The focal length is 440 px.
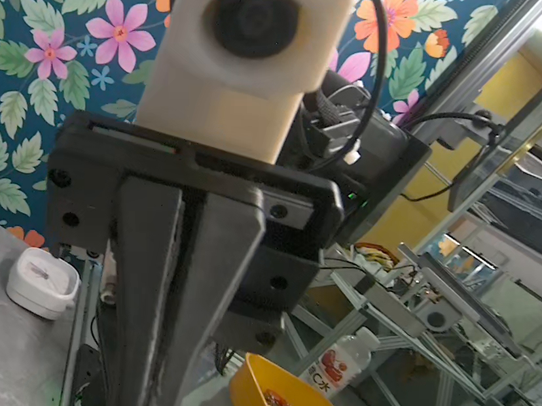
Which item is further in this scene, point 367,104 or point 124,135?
point 367,104

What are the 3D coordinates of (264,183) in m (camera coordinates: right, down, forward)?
(-0.004, -0.006, 0.165)

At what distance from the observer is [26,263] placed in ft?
1.704

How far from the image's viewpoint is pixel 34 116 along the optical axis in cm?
62.3

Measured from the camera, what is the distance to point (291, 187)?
0.166 meters

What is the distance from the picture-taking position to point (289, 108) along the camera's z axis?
154 mm

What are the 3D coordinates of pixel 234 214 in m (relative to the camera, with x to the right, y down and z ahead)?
(-0.012, 0.003, 0.138)

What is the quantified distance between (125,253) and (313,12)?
7.3 cm

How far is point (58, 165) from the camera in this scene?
133 mm

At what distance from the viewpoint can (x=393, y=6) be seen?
738mm

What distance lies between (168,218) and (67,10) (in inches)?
23.50

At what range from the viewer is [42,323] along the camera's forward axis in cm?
51.5

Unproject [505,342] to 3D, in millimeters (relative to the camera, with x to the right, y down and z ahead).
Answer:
(266, 161, 660)

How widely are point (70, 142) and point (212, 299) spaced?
0.065 meters

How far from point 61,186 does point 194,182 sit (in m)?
0.047

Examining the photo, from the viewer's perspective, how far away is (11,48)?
581 millimetres

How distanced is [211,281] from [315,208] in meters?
0.057

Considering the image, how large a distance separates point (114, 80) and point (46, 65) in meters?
0.108

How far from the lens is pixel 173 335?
11.5 cm
